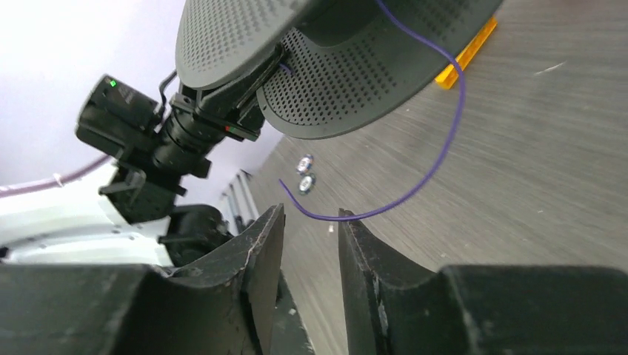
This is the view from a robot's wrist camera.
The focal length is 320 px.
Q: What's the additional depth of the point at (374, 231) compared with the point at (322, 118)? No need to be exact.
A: ~187 mm
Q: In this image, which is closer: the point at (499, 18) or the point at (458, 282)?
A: The point at (458, 282)
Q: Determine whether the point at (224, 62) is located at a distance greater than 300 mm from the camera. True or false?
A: False
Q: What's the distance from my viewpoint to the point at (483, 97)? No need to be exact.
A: ~341 mm
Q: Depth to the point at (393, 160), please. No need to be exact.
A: ~400 mm
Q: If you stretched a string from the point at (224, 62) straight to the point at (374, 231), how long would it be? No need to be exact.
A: ~279 mm
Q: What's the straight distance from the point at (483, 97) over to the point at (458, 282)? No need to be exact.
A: ~362 mm
